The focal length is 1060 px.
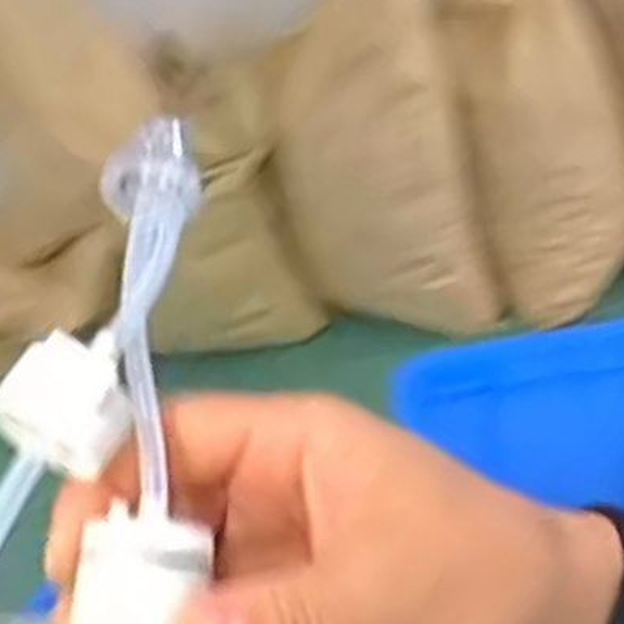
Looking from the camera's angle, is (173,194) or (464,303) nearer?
(173,194)

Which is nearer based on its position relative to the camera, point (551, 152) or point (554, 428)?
point (554, 428)

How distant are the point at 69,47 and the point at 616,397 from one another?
1169mm

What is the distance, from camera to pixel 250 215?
71.19 inches

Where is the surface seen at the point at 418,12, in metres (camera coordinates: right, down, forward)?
(0.165, -0.468, 1.624)

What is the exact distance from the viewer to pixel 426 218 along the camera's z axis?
1.787 metres

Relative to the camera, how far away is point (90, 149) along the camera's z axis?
1.712 m

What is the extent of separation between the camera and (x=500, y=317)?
74.18 inches

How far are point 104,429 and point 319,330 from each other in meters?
1.685

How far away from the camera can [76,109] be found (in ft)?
5.595

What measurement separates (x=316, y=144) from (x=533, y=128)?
36.2cm

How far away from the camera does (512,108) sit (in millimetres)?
1724

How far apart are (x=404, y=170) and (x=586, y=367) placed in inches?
38.92

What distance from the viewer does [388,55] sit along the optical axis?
1.630m

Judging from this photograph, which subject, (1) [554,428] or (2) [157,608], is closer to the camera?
(2) [157,608]

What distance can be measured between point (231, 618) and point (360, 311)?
1.686m

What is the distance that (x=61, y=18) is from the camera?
5.472ft

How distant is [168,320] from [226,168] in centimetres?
27.3

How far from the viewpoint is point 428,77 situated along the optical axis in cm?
167.8

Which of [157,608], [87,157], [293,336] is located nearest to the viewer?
[157,608]

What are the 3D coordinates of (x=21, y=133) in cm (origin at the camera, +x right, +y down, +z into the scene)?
(-47.4, -29.4, 178.1)

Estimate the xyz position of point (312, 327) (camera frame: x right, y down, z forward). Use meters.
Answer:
(0.003, 0.027, 1.910)

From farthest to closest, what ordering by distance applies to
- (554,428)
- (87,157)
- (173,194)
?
(87,157) > (554,428) > (173,194)
